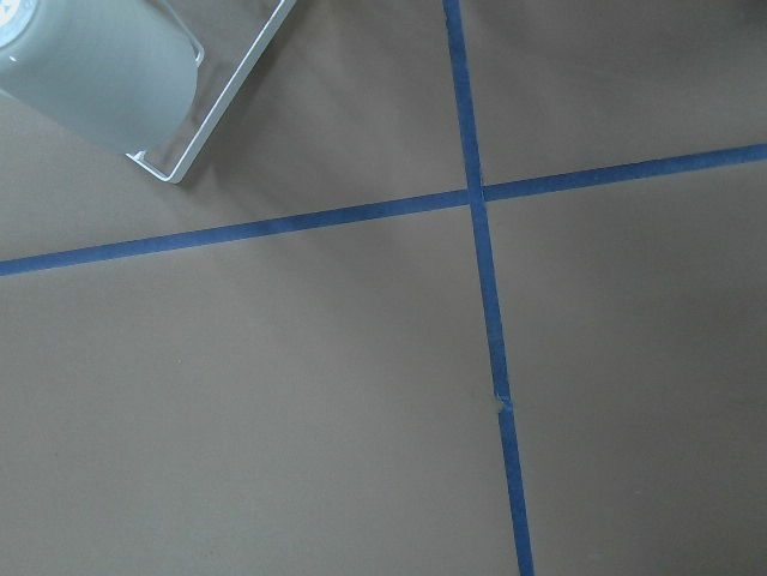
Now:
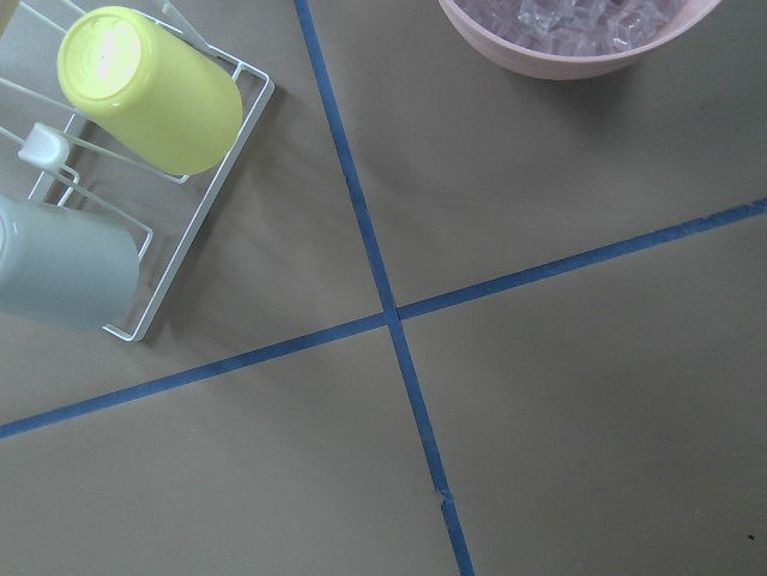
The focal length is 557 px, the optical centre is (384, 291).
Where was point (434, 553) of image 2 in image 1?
[482, 462]
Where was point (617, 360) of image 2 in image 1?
[729, 281]
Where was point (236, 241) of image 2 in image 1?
[303, 79]
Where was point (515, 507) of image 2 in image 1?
[581, 425]
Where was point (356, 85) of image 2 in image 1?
out of view
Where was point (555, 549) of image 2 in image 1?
[616, 474]
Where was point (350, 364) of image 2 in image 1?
[419, 244]
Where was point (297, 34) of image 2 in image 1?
out of view
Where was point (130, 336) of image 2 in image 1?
[165, 176]
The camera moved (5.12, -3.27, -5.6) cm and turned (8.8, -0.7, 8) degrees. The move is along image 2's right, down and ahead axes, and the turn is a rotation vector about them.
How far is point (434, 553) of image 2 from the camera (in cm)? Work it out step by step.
In image 1: (482, 462)
Lens distortion: small
Without the rotation = (482, 462) rotated by (-8.8, 0.7, -8) degrees = (526, 544)
Disparity in x = 526 - 434 = 92 px
Pixels from centre = 526 - 384 = 142 px
Depth = (focal length * move right - pixels from centre * move ahead) / disparity = (557 * 5.12 - 142 * (-5.6)) / 92 = (2851.84 - (-795.2)) / 92 = 3647.04 / 92 = 39.6 cm
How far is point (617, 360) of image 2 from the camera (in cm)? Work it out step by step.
In image 1: (729, 281)
Lens distortion: small
Without the rotation = (729, 281) rotated by (-8.8, 0.7, -8) degrees = (741, 318)
Disparity in x = 741 - 617 = 124 px
Pixels from centre = 741 - 384 = 357 px
Depth = (focal length * move right - pixels from centre * move ahead) / disparity = (557 * 5.12 - 357 * (-5.6)) / 124 = (2851.84 - (-1999.2)) / 124 = 4851.04 / 124 = 39.1 cm
